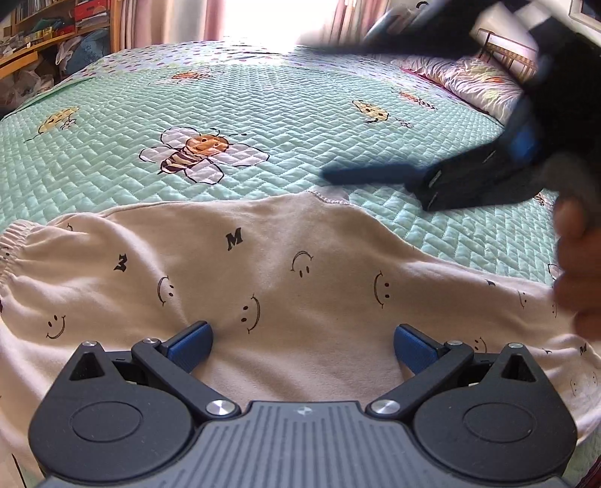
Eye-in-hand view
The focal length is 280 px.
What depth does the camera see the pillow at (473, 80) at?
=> 896 millimetres.
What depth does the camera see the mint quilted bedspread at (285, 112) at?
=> 375 millimetres.
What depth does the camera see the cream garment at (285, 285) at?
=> 155 millimetres.
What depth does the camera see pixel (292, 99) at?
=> 428 millimetres.
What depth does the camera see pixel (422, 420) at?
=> 52 millimetres.
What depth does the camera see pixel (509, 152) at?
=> 109 millimetres.
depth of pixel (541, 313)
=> 177 millimetres.
